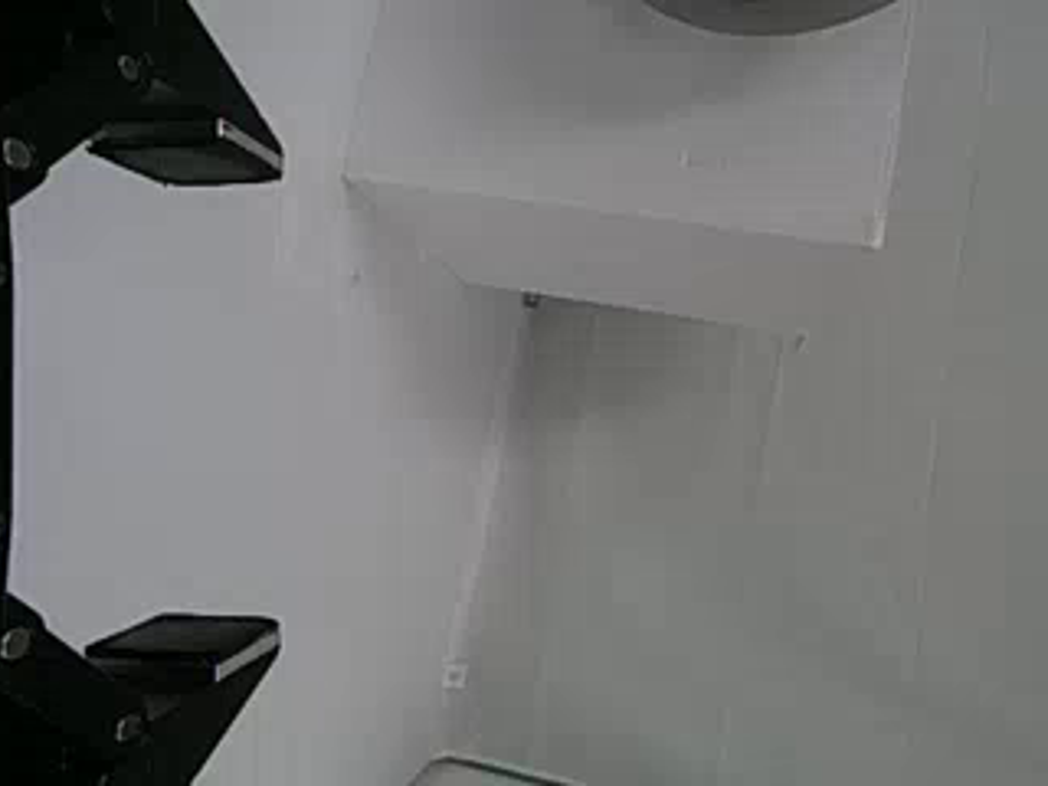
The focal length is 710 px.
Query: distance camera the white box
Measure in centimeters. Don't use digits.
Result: fifty-one centimetres
